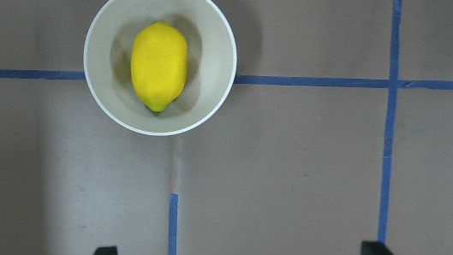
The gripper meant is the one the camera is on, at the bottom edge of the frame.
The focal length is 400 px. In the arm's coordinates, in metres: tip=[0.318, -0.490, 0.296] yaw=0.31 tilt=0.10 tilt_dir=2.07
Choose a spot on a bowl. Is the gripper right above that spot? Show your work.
Bowl: pixel (147, 2)
Where the gripper would land: (225, 159)
Gap right in the image ≈ -0.077 m
Gap up in the image ≈ 0.172 m
Image right, in the arm's axes = (cos(yaw), sin(yaw)) = (cos(0.31), sin(0.31)) = (0.952, 0.305)
Image up, in the arm's axes = (-sin(yaw), cos(yaw)) = (-0.305, 0.952)
Move = gap right × image right + gap up × image up = -0.077 × (0.952, 0.305) + 0.172 × (-0.305, 0.952) = (-0.126, 0.140) m
Goal = tip + move = (0.318, -0.490) + (-0.126, 0.140) = (0.192, -0.350) m
Distance to move = √((-0.126)² + 0.140²) = 0.188 m
Lined up (within 0.02 m)? 0.188 ≥ 0.02, so no
